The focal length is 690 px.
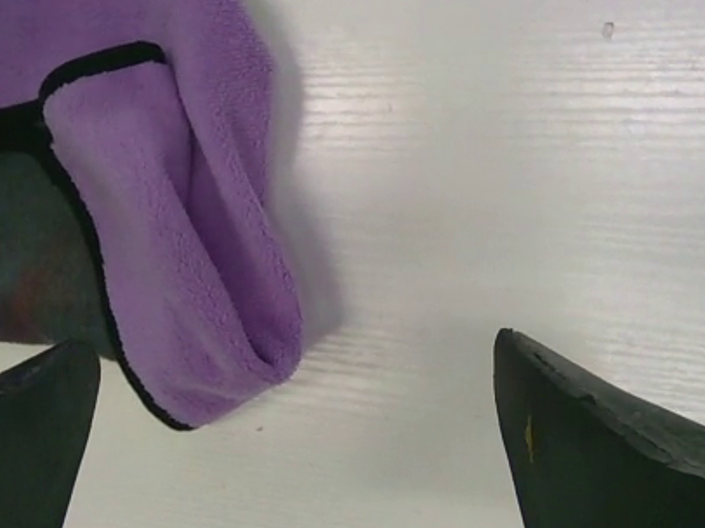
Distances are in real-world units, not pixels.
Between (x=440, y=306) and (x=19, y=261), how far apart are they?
0.178 metres

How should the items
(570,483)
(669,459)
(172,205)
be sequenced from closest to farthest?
(669,459) < (570,483) < (172,205)

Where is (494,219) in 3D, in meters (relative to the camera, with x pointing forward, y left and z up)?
(0.253, -0.051, 0.016)

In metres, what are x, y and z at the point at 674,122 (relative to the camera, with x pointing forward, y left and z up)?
(0.236, -0.109, 0.048)

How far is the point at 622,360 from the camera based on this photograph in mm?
249

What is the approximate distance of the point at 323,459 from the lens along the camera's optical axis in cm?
27.9

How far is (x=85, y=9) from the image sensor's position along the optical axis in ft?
0.912

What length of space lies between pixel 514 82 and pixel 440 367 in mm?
108

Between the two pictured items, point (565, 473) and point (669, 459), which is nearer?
point (669, 459)

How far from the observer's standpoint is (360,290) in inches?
10.52

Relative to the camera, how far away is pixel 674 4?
0.232 m

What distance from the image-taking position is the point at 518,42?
24.4 centimetres

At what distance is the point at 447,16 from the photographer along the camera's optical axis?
248 millimetres

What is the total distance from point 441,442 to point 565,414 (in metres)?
0.165

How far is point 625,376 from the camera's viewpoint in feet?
0.818

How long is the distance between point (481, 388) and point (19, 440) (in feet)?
0.609

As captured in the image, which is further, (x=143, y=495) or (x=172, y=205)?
(x=143, y=495)

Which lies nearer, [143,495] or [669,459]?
[669,459]

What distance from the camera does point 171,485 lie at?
29.6 cm

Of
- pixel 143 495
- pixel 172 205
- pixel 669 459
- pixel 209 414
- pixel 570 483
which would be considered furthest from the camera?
pixel 143 495

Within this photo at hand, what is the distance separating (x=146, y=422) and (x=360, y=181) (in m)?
0.141

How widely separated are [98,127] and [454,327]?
5.87 inches

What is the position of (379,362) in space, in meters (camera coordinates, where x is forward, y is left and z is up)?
(0.269, -0.010, -0.038)
